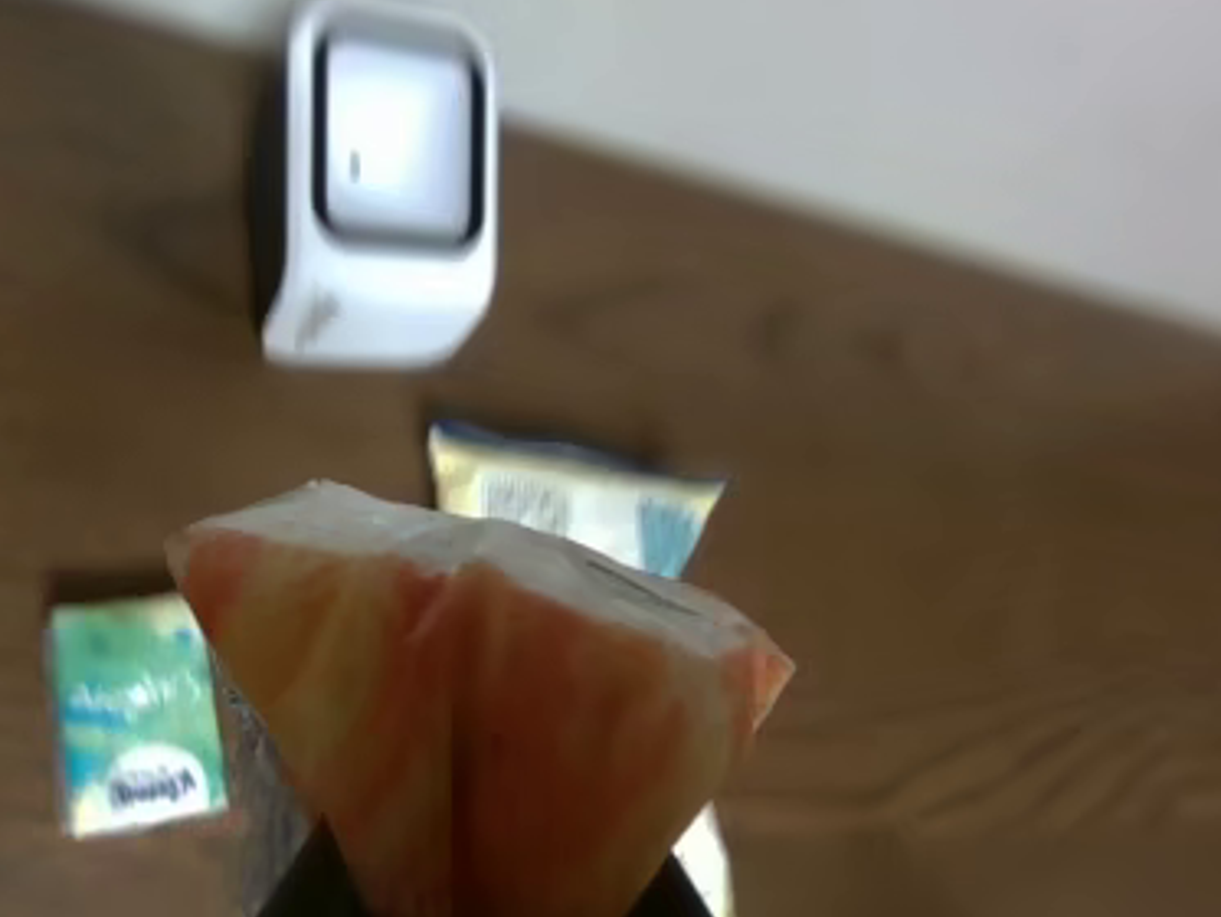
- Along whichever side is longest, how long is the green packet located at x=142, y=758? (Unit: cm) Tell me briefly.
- It measures roughly 7.5 cm.
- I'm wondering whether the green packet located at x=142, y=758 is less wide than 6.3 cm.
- yes
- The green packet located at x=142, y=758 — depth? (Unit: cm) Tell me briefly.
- Its depth is about 34.9 cm.
